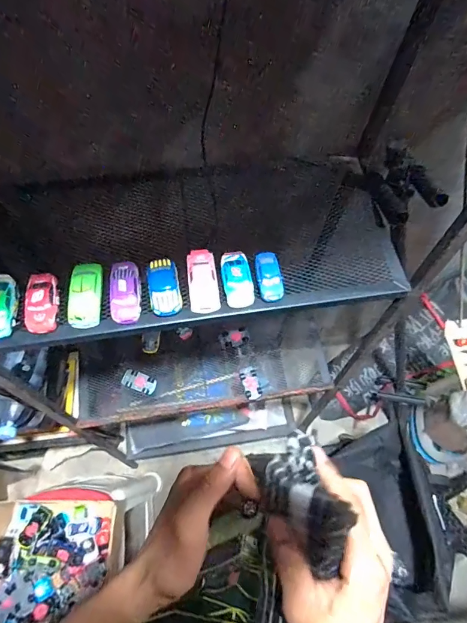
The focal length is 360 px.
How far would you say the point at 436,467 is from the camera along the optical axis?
1402 mm

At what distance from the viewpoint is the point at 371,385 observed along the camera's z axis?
1.286m

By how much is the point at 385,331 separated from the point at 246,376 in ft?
2.142

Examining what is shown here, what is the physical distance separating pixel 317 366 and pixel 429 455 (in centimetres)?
55.0

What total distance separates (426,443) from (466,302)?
0.622m

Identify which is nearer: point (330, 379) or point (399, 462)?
point (399, 462)

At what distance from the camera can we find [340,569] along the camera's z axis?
23.4 centimetres

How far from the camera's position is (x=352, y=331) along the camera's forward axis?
1293mm

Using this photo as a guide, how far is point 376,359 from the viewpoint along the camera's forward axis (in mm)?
1262

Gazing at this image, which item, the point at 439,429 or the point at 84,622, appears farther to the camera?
the point at 439,429

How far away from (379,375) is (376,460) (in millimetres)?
448

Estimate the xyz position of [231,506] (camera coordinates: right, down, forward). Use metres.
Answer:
(-0.001, 0.140, 0.259)

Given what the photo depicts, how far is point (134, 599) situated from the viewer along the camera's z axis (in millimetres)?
232

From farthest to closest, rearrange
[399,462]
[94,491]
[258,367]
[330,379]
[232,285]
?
1. [330,379]
2. [258,367]
3. [94,491]
4. [399,462]
5. [232,285]

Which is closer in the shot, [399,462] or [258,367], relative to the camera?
[399,462]

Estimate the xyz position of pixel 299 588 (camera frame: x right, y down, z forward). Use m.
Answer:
(0.042, 0.178, 0.231)

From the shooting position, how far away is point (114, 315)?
1.426ft

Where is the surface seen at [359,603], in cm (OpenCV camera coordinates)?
(7.9, 18.3, 22.6)

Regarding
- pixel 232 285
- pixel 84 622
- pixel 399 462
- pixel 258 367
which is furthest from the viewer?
pixel 258 367

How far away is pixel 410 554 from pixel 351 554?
841 mm

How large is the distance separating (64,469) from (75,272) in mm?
1108

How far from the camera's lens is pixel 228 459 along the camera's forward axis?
247mm

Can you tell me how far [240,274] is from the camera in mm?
452
